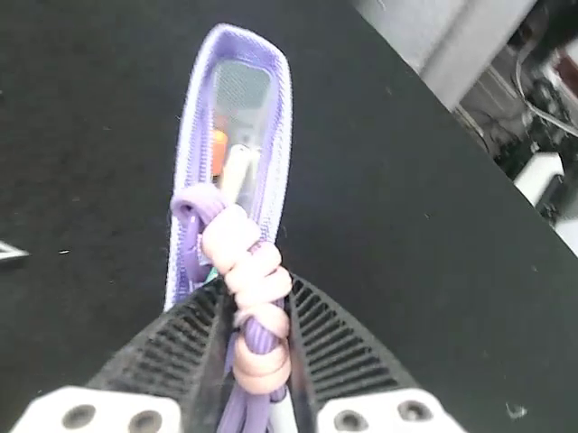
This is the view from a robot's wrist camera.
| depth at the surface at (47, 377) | 11.3 inches |
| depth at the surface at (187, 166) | 5.4 inches |
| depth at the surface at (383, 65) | 16.1 inches |
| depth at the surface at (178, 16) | 14.2 inches |
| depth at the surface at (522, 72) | 49.3 inches |
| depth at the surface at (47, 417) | 2.8 inches |
